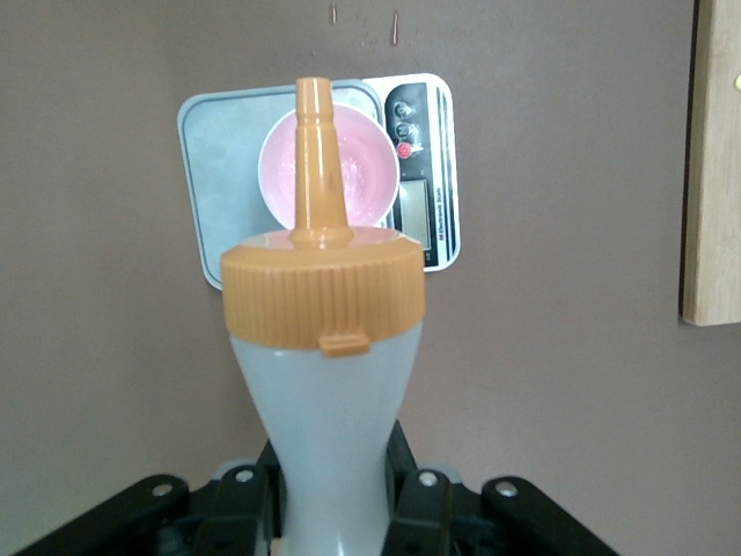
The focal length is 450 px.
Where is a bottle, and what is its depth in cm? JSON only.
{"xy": [325, 294], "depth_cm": 10.3}
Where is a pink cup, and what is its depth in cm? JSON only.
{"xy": [368, 161], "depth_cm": 24.9}
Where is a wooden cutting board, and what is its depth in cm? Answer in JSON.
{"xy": [713, 184], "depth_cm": 35.9}
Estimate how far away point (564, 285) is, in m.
0.389
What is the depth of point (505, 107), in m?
0.357
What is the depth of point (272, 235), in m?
0.123
